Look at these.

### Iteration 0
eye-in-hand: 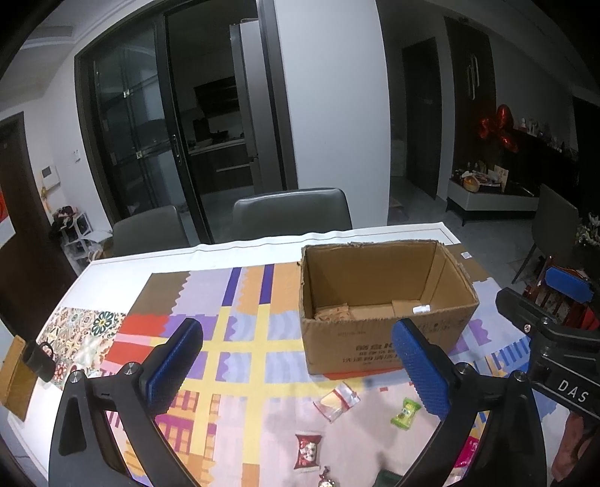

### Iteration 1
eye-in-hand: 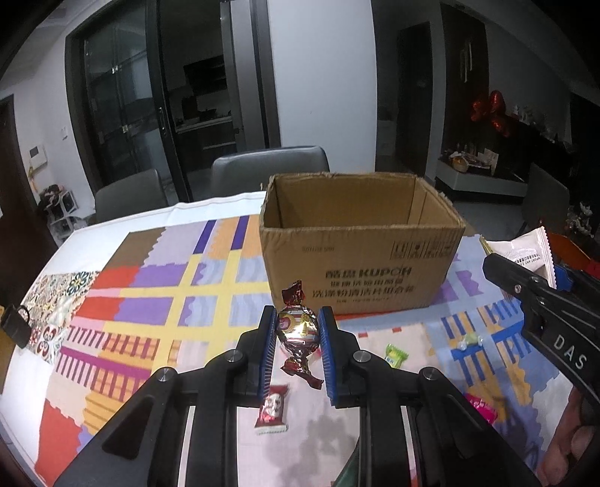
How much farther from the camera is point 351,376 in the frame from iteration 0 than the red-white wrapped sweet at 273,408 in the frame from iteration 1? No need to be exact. 12 cm
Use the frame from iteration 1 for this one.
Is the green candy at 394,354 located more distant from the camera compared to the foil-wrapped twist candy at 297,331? yes
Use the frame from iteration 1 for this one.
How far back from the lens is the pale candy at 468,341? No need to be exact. 24 cm
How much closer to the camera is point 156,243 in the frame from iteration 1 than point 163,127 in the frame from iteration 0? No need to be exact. 69 cm
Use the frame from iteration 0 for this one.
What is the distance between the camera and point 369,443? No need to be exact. 23 cm
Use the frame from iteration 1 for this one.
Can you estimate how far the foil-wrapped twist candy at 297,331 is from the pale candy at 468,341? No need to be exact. 29 cm
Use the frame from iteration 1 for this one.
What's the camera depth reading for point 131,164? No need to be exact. 130 cm
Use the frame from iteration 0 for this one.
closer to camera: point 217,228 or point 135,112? point 135,112
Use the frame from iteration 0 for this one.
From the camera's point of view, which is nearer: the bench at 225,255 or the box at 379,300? the box
